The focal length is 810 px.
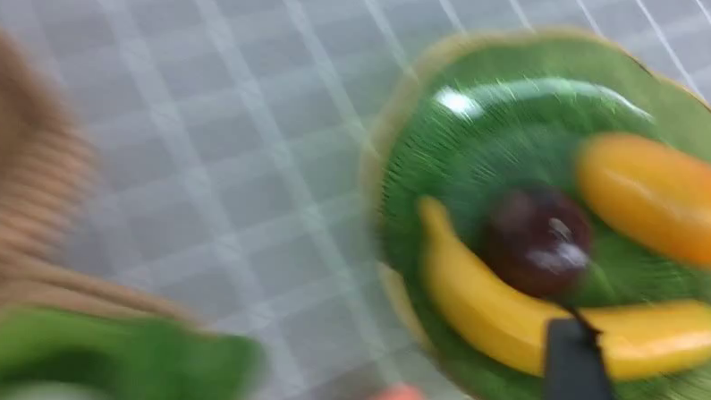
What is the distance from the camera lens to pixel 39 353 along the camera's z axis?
0.322 meters

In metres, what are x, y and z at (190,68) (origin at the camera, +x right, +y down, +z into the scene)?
(-0.094, -0.075, 0.471)

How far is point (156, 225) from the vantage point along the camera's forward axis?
0.425 metres

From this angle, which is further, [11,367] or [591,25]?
[591,25]

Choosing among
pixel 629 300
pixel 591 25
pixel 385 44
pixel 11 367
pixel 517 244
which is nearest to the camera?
pixel 11 367

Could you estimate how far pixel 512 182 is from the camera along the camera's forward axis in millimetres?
458

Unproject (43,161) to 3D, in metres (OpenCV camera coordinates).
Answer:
(-0.130, -0.016, 0.355)

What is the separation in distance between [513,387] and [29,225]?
0.232 metres

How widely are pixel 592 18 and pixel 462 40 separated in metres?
0.108

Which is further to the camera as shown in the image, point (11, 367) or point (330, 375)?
point (330, 375)

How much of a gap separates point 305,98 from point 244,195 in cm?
7.3

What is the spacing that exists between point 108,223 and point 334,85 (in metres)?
0.151

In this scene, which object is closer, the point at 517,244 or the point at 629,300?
the point at 517,244

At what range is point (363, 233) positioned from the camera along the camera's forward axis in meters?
0.452

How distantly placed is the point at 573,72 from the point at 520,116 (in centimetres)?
4.3

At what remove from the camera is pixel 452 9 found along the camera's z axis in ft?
1.750

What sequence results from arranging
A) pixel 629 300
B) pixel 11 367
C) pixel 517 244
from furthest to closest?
1. pixel 629 300
2. pixel 517 244
3. pixel 11 367

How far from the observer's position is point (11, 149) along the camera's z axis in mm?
387

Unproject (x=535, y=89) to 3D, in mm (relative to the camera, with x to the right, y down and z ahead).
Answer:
(107, -66, 471)

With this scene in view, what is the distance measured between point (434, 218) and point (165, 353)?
0.166 metres

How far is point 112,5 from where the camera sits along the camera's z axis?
1.562ft

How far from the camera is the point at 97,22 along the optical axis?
1.540 feet

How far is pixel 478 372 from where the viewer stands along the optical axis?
398 mm
